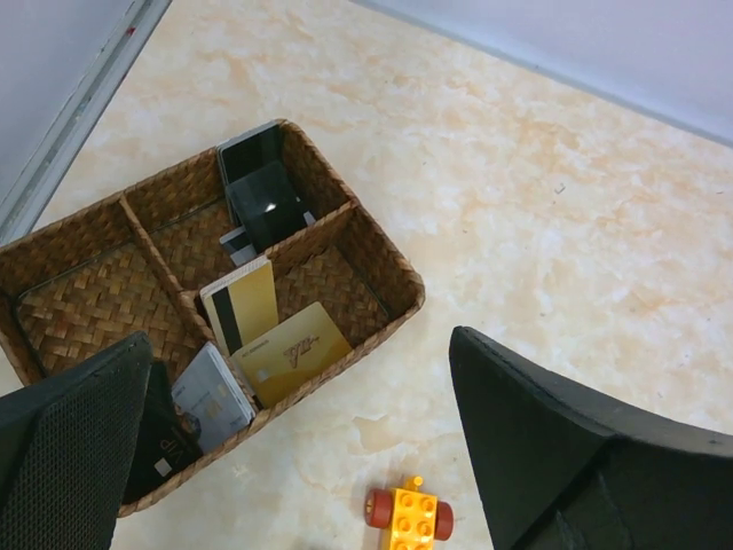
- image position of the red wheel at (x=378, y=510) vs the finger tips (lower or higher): lower
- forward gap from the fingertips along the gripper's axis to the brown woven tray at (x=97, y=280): 18 cm
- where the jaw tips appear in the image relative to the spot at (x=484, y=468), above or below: above
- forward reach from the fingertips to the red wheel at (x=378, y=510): 2 cm
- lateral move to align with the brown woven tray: left 17 cm
